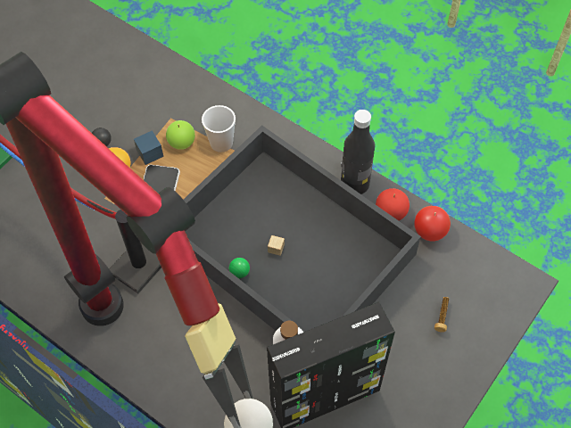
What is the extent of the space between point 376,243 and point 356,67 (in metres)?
1.361

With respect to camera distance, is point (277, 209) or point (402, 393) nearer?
point (402, 393)

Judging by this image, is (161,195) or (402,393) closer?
(161,195)

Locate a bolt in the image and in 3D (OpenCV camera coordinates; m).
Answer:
[442,316], at (0.294, 0.193, 1.649)

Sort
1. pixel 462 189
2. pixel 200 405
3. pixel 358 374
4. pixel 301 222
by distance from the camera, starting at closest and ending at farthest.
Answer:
pixel 358 374
pixel 200 405
pixel 301 222
pixel 462 189

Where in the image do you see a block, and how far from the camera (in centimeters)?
(148, 147), 181.2 centimeters

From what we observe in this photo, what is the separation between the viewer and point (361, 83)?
2.948m

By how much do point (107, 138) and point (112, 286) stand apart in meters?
0.345

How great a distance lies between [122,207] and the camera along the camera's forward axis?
1123 mm

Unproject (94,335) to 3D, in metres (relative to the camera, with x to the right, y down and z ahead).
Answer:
(-0.359, 0.228, 1.652)

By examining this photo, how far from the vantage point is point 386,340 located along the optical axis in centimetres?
136.9

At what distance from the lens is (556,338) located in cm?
248.9

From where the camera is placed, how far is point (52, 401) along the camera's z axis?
1.898m

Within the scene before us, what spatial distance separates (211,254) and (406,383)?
0.450 metres

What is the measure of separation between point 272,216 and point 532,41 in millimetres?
1645

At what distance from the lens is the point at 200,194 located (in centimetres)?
173.3

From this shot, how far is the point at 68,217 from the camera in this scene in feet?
4.310

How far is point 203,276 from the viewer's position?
1.164 m

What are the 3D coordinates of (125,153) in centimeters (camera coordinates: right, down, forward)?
(-32.7, -12.3, 179.8)
